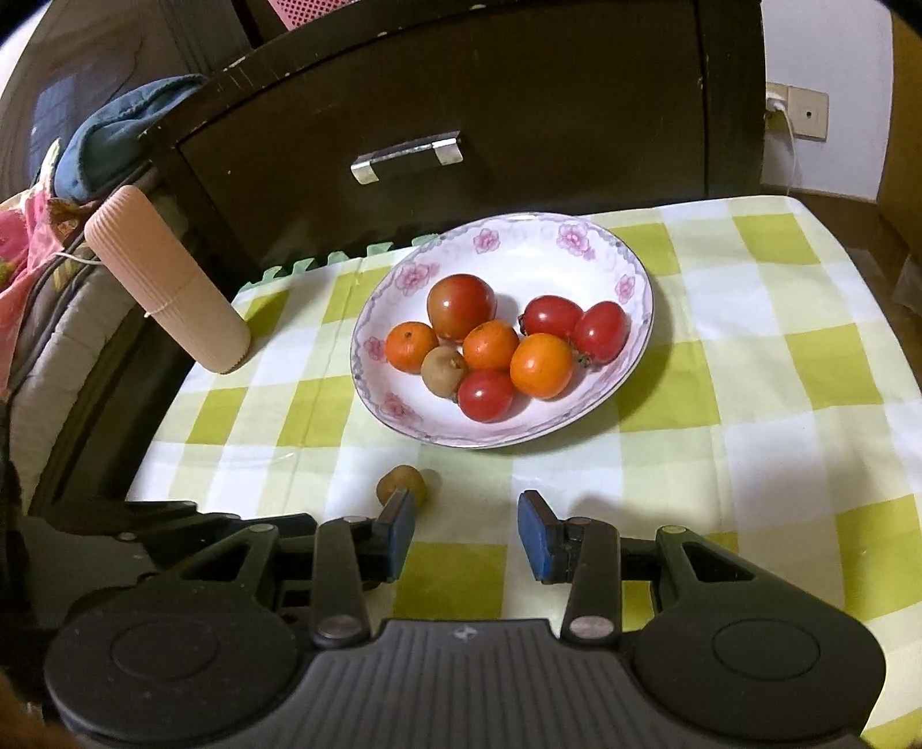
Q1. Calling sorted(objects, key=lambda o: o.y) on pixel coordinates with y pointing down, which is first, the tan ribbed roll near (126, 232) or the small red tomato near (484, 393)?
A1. the tan ribbed roll

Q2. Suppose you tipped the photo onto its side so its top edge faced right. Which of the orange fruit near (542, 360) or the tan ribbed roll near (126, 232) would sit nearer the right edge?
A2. the tan ribbed roll

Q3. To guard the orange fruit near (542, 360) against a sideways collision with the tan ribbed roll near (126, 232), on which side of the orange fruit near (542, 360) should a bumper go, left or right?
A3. left

